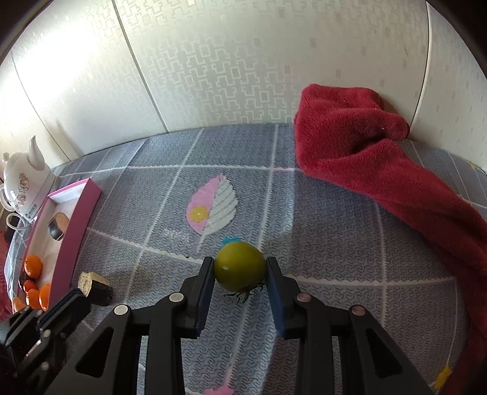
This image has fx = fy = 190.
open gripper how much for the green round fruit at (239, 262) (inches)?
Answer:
1.2 in
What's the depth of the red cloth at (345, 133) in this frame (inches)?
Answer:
4.8 in
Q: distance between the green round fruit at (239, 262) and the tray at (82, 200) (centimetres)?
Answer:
22.5 cm
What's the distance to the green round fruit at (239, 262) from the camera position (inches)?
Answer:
4.0 in
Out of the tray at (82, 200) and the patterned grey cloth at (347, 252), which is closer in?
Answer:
the patterned grey cloth
